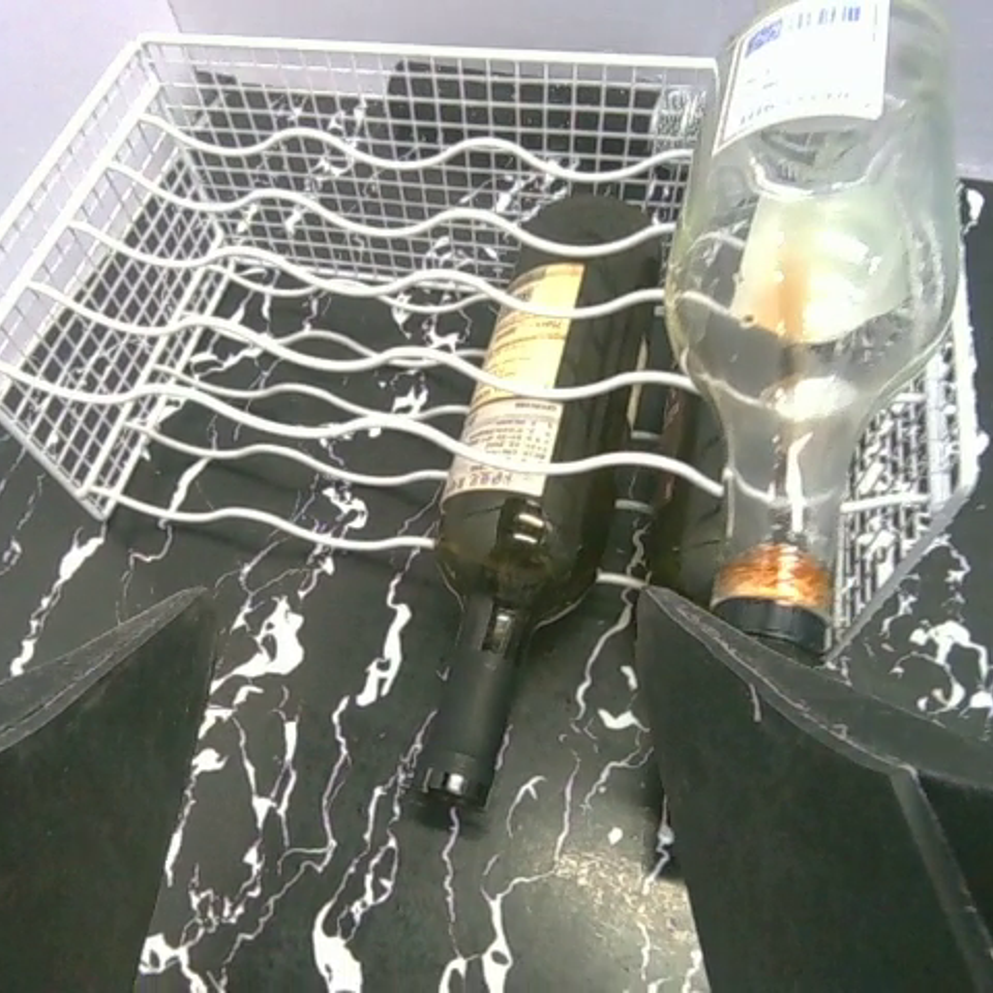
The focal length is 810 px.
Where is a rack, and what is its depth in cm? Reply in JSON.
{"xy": [166, 305], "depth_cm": 51.5}
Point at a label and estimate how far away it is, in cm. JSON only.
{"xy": [809, 61], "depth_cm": 26.2}
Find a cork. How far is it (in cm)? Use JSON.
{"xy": [776, 574], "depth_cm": 21.0}
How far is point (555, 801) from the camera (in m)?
0.340
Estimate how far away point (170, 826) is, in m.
0.126
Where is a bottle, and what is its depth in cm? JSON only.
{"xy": [814, 259], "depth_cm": 24.5}
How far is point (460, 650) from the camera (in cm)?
32.6
